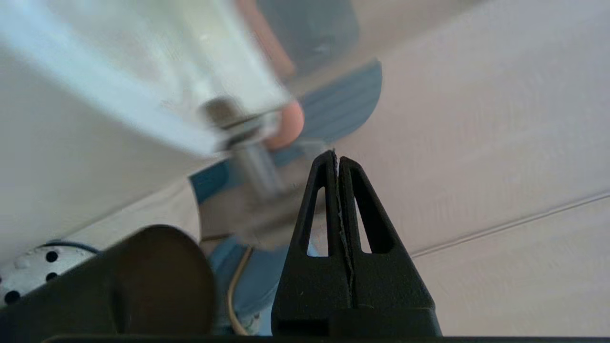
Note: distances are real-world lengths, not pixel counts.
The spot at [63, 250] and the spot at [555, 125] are 1.16 m apart.
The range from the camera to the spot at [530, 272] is 1.08 m.
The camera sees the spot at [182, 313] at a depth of 0.18 m.
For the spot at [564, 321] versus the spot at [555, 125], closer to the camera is the spot at [555, 125].
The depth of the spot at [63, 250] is 0.24 m.
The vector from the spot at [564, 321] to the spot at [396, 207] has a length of 0.73 m.
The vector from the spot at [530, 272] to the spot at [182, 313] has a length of 1.26 m.
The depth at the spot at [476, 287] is 1.14 m.
